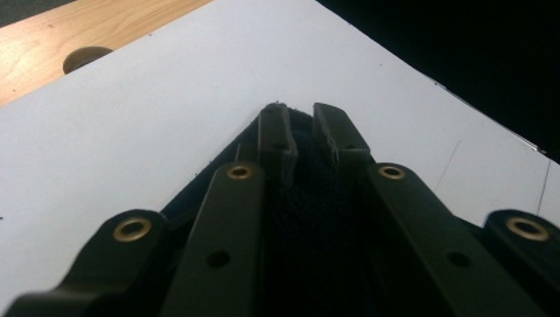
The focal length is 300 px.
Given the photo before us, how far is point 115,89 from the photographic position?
242 mm

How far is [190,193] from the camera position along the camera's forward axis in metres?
0.206

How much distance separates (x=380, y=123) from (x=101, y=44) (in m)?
0.286

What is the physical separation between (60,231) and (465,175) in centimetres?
33.4

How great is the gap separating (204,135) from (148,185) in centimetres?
5.8

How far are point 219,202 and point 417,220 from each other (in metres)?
0.044

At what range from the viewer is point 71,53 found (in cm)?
27.3

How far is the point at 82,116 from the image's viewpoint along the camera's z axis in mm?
224

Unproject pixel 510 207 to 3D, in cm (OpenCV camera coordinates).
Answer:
(21.6, 4.6, 27.7)

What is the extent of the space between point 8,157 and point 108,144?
0.199 ft

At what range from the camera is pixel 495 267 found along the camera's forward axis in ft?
0.171

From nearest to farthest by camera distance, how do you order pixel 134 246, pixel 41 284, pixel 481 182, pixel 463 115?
pixel 134 246
pixel 41 284
pixel 481 182
pixel 463 115

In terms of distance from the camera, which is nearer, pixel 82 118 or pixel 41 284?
pixel 41 284

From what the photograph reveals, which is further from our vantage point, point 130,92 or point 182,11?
point 182,11

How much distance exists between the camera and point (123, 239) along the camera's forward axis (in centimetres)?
6.3

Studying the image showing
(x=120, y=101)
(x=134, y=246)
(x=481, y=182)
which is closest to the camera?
(x=134, y=246)

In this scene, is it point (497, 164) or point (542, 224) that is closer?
point (542, 224)

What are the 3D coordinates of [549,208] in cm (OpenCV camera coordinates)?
(26.1, 4.8, 28.7)

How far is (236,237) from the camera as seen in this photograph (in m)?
0.059

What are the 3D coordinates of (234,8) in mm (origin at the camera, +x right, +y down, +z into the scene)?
(-51, -167, 327)

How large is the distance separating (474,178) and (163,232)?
30.8 centimetres

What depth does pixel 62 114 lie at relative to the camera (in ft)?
0.725

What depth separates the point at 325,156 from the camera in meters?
0.100
